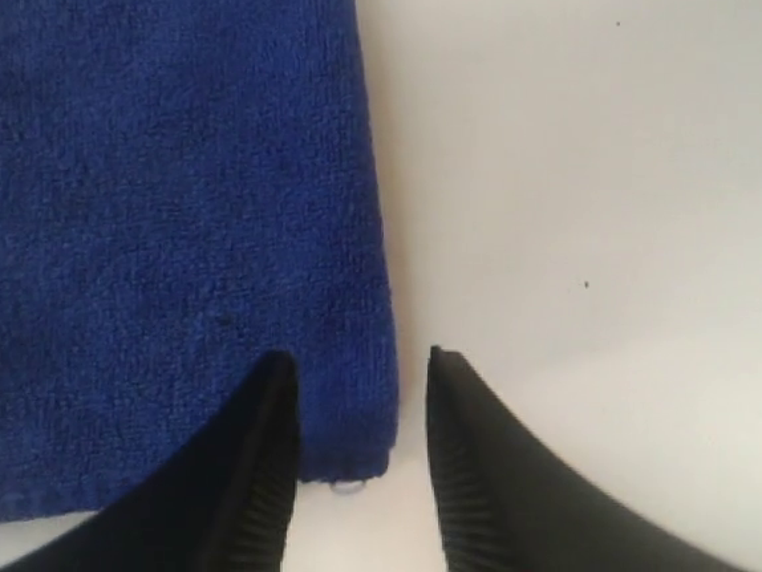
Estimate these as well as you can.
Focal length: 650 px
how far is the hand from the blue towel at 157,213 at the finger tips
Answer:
6.4 centimeters
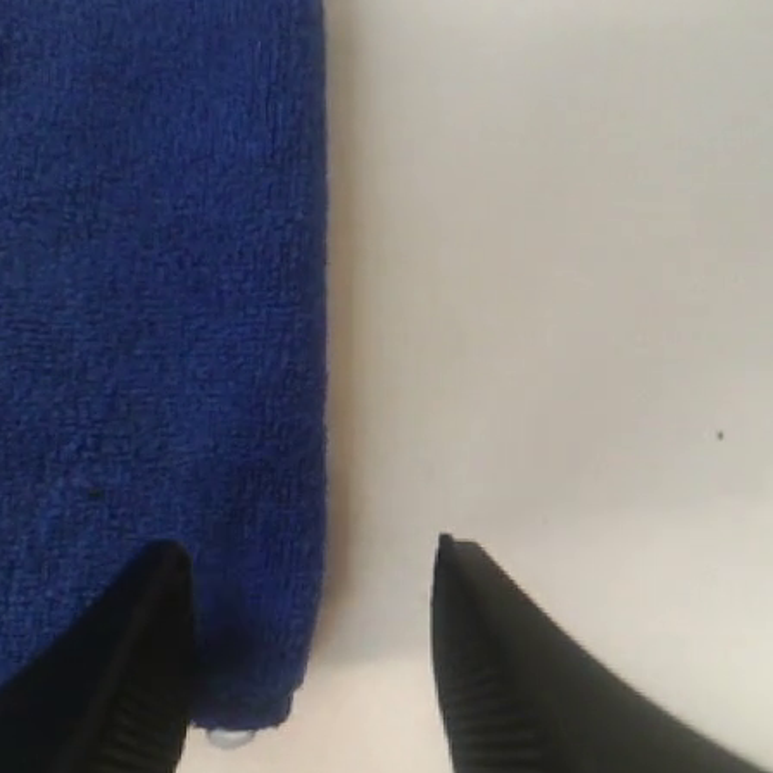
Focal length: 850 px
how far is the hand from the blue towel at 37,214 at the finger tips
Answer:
7.0 centimeters
